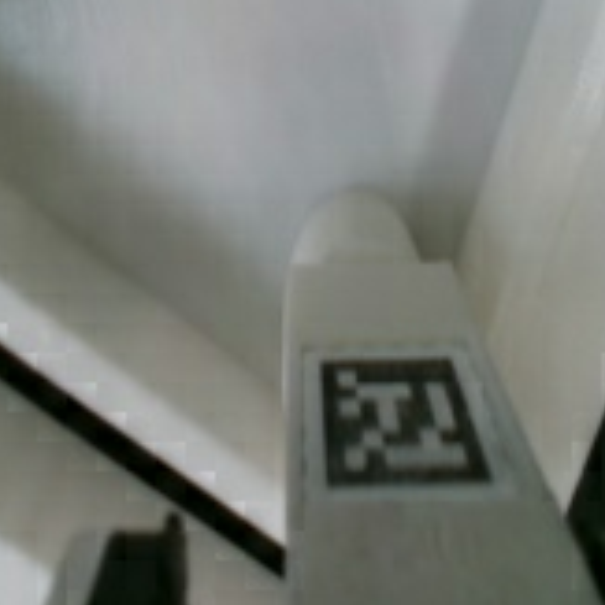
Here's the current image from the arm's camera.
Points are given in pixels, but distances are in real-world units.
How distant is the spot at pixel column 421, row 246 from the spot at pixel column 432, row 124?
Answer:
My estimate is 1.6 centimeters.
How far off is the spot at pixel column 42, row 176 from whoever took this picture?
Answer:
Around 13.1 centimeters.
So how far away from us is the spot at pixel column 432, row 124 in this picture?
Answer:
12.9 centimeters or so.
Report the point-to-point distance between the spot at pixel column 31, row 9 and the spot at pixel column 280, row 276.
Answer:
roughly 6.1 centimeters
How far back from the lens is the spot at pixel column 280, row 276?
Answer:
About 13.6 centimeters.
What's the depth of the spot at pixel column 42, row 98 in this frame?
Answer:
The camera is 12.8 centimeters from the spot at pixel column 42, row 98.
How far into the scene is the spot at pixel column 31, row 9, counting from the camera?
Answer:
Depth: 12.4 centimeters.
